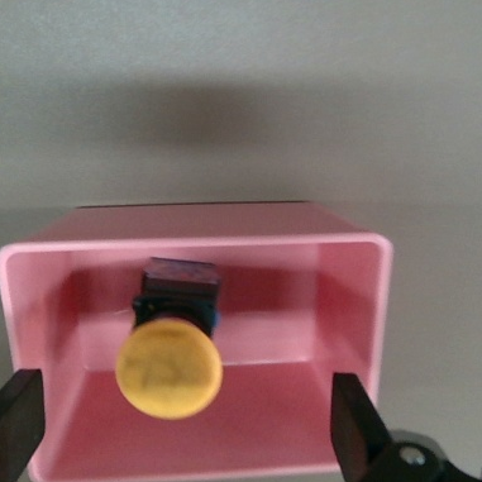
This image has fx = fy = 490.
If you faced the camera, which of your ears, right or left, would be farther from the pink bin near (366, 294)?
right
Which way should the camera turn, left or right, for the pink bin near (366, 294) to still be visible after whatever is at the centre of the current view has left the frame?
right
